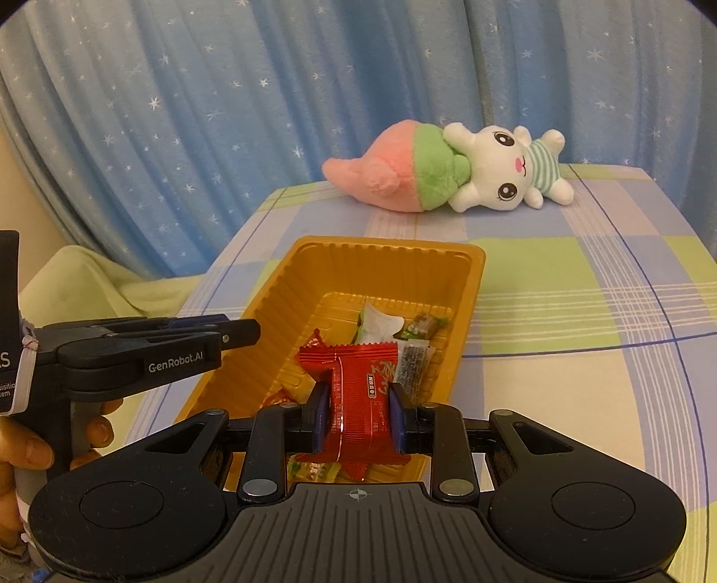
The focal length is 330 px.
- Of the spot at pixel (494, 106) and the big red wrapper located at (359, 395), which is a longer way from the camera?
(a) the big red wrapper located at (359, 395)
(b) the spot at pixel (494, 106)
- b
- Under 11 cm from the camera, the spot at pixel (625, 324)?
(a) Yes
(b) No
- b
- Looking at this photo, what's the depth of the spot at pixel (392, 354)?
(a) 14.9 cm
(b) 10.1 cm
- a
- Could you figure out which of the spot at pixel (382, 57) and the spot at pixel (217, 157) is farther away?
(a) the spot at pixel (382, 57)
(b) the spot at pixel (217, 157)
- b
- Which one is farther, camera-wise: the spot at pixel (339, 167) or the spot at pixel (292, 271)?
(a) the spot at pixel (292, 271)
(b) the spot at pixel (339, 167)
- b
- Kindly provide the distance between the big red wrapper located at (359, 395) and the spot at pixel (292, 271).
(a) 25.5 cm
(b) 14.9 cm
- a
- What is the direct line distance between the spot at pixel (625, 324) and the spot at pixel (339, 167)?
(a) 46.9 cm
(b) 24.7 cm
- a
